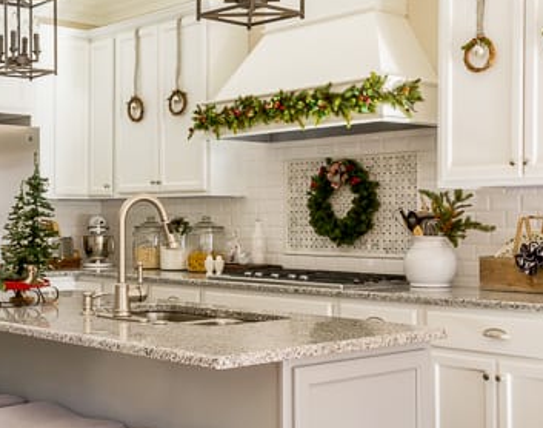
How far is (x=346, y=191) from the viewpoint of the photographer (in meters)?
5.08

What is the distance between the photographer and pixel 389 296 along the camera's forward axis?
13.2ft

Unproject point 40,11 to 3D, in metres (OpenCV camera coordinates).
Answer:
(-1.52, -1.33, 6.20)

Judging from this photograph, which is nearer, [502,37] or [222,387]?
[222,387]

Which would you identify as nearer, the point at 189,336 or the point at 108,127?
the point at 189,336

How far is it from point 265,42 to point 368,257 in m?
1.29

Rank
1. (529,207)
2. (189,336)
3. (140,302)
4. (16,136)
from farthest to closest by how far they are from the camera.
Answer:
(16,136), (529,207), (140,302), (189,336)

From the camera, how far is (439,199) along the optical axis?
4.53 metres

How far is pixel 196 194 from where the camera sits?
18.4ft

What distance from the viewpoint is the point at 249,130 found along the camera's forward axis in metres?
4.98

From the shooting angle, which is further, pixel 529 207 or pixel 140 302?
pixel 529 207

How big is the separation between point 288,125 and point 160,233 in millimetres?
1772

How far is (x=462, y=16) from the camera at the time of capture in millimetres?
4066

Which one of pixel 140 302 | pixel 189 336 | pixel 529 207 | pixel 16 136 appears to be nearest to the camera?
pixel 189 336

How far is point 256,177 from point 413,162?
1185 mm

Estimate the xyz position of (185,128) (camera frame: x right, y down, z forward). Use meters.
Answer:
(-0.52, -0.51, 5.66)

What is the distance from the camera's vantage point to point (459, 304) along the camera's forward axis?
377cm

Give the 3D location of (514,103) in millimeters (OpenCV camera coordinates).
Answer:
(998, -451, 3853)

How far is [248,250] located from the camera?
568cm

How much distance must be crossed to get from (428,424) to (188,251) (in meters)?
3.29

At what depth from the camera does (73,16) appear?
669 cm

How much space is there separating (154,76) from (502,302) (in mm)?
3027

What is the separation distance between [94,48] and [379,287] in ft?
9.83
